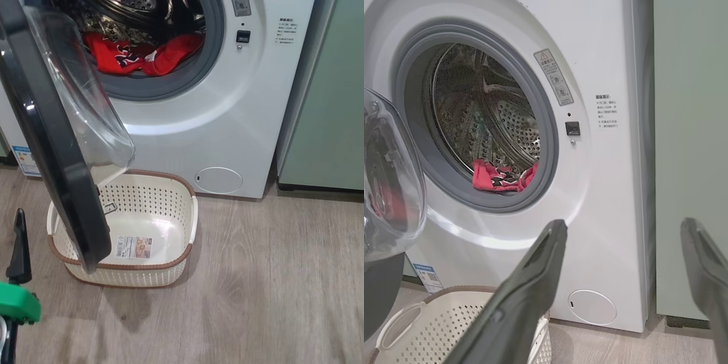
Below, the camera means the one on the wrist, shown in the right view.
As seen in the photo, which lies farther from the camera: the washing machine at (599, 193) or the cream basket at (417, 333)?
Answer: The cream basket.
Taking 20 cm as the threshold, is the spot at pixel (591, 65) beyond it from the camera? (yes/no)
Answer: Yes.
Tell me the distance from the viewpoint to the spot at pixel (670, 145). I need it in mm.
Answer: 420 mm.
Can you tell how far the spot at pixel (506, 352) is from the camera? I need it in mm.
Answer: 65 mm.
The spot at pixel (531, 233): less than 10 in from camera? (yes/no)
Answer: No.
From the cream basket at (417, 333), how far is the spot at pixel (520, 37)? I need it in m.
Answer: 0.627 m.
